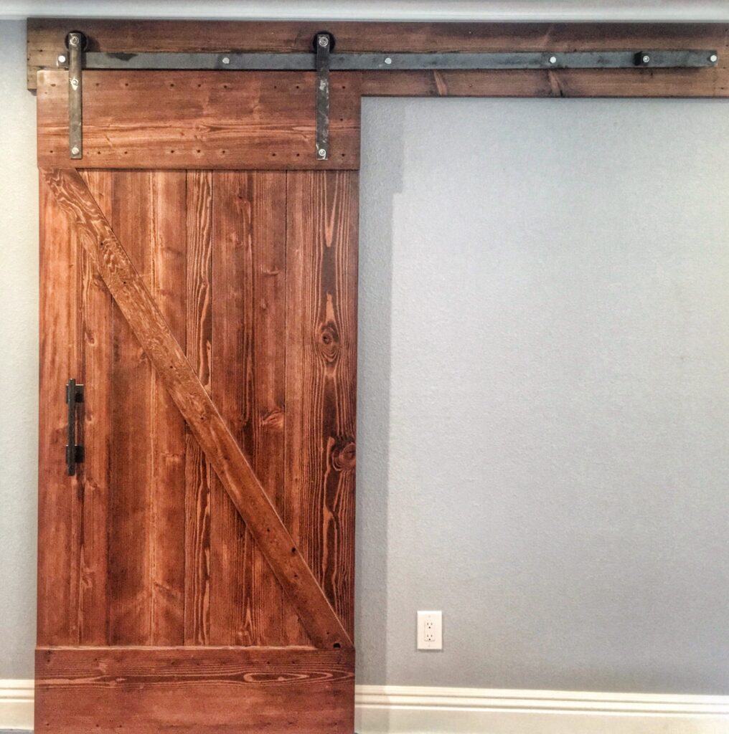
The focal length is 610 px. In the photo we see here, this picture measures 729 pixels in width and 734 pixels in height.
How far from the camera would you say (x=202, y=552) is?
1.89 meters

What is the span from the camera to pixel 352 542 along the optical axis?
6.20 feet

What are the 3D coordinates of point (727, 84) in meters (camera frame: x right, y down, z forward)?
(1.12, -0.87, 1.89)

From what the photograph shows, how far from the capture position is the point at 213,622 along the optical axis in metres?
1.89

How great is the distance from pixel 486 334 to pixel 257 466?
825 mm

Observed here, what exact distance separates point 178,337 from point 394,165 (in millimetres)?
856

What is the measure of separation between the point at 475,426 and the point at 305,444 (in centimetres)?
54

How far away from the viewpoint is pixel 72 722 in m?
1.87

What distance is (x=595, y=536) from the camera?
1.94 meters

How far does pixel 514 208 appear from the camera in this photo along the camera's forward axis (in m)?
1.92

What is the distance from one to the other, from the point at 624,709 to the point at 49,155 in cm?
247

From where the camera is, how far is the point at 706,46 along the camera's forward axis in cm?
188

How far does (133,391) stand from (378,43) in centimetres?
130

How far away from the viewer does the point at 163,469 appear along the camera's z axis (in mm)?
1885

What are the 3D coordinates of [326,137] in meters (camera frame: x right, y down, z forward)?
(-0.11, -0.69, 1.85)

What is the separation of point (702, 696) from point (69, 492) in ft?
6.82

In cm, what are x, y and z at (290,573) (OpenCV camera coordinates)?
(-23, 63, 188)

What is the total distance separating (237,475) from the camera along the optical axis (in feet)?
6.15
